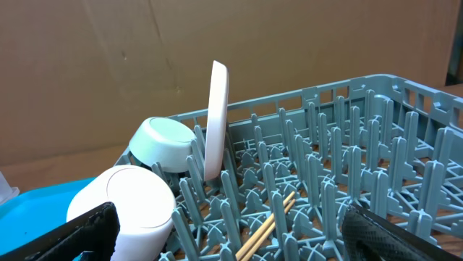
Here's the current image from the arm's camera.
What would the plate measure tip to tip? Roughly is fine. Reply in plain English. The longest side of the plate is approximately 159 millimeters.
I'm curious how wide the plate is. Roughly is fine. Reply in plain English. The plate is roughly 24 millimeters across.
